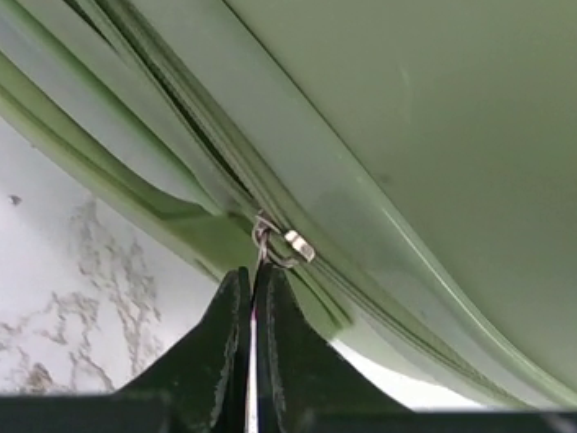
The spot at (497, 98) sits 4.4 inches from the camera.
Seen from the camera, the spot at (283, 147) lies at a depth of 5.1 inches.
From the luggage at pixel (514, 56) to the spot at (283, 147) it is 1.8 inches.
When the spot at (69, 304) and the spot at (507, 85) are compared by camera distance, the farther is the spot at (69, 304).
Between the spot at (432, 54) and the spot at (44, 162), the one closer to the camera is the spot at (432, 54).
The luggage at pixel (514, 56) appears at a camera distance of 4.2 inches.
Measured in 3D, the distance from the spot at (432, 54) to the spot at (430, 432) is 3.5 inches.
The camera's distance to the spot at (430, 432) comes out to 1.3 inches.
